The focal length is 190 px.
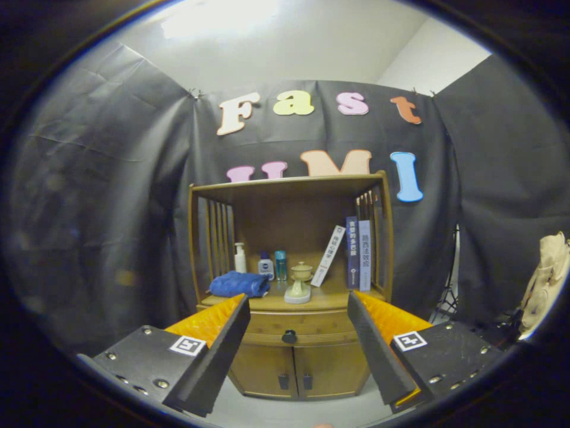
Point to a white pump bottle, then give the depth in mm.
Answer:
(240, 258), 740 mm

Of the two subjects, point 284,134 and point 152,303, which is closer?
point 152,303

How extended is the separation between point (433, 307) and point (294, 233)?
0.98 m

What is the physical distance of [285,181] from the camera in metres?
0.50

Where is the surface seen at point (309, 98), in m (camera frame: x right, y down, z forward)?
(0.134, -0.826, 1.007)

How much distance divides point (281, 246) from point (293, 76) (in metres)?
1.39

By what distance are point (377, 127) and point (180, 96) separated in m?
1.30

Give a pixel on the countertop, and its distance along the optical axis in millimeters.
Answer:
(324,301), 485 millimeters

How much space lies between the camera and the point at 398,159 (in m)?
0.86

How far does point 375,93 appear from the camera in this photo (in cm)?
95.6

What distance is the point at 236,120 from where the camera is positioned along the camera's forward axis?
1040 mm

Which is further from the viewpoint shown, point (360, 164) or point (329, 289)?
point (360, 164)

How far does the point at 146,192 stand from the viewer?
0.71m

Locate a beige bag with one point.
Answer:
(548, 279)

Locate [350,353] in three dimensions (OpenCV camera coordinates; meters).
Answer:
(0.172, 0.441, 0.379)

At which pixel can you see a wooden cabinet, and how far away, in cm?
(294, 362), 40.2 cm

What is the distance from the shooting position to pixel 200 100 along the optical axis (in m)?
1.10

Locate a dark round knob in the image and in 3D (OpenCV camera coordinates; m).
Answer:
(289,337), at (0.005, 0.347, 0.388)

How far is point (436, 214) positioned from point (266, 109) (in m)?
1.18

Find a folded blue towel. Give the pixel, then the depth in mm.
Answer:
(238, 284), 537 mm

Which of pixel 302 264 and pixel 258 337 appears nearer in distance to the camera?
pixel 258 337

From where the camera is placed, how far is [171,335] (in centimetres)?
6.5

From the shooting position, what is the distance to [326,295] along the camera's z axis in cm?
53.0
